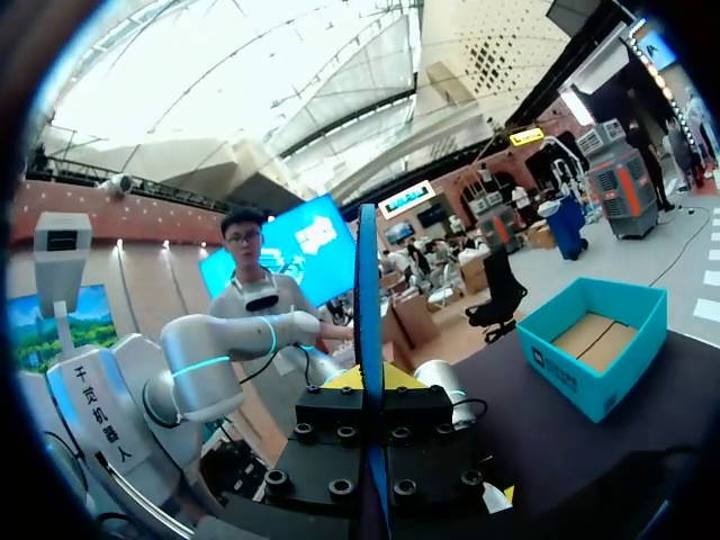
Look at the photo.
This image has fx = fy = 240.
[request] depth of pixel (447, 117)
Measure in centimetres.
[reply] 501.3 centimetres.
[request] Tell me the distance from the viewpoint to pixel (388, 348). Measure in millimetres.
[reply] Somewhere near 2351 millimetres.
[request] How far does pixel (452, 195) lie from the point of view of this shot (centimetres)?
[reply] It's about 608.0 centimetres away.
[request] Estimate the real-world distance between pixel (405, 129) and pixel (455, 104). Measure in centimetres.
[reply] roughly 158.1 centimetres
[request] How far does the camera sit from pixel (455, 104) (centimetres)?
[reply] It's roughly 471.8 centimetres from the lens.
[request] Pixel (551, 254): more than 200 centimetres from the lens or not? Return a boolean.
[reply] True
